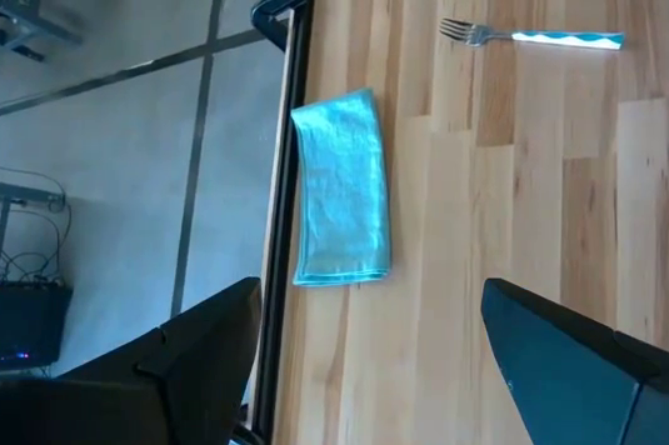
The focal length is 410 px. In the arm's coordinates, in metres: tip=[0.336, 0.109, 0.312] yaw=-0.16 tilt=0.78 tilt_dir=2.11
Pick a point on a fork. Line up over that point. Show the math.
Fork: at (468, 33)
Going straight down, the gripper lands at: (542, 311)
Offset right in the image ≈ -0.042 m
Offset up in the image ≈ 0.307 m
Image right, in the arm's axes = (cos(yaw), sin(yaw)) = (cos(-0.16), sin(-0.16)) = (0.987, -0.159)
Image up, in the arm's axes = (-sin(yaw), cos(yaw)) = (0.159, 0.987)
Move = offset right * image right + offset up * image up = -0.042 * (0.987, -0.159) + 0.307 * (0.159, 0.987) = (0.007, 0.310) m
New position = tip + move = (0.336, 0.109) + (0.007, 0.310) = (0.343, 0.419) m
Distance to move = sqrt(0.007^2 + 0.310^2) = 0.310 m
Already lined up (within 0.02 m)? 0.310 >= 0.02, so no
